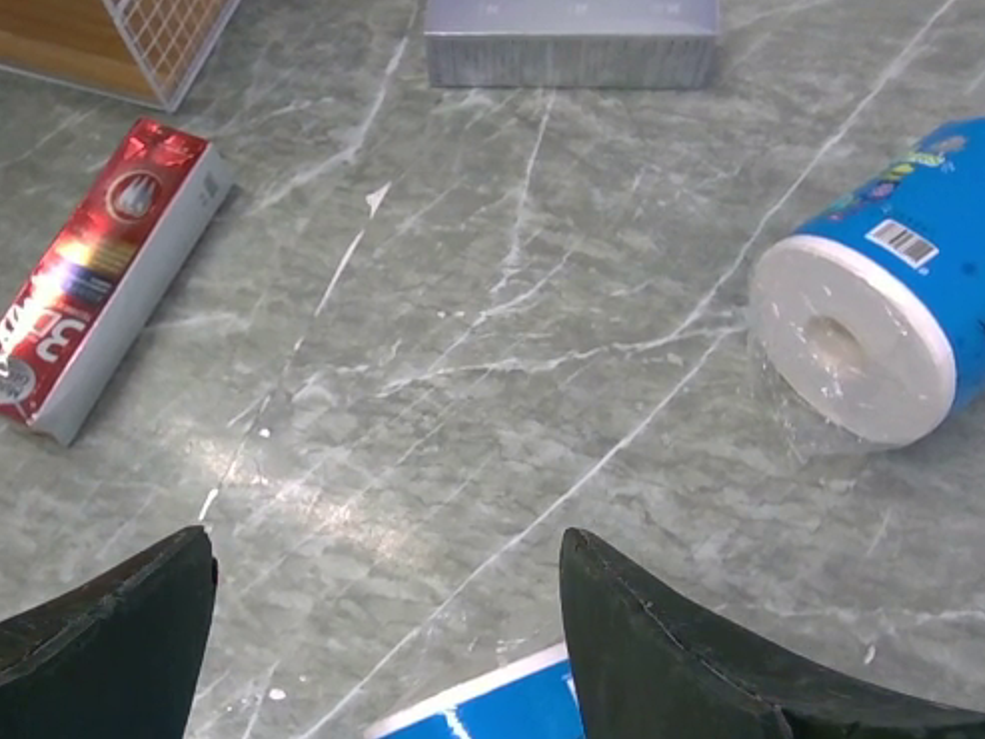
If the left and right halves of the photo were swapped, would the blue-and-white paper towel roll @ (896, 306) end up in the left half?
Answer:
Yes
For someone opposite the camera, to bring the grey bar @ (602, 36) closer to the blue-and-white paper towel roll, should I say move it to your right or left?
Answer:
Left
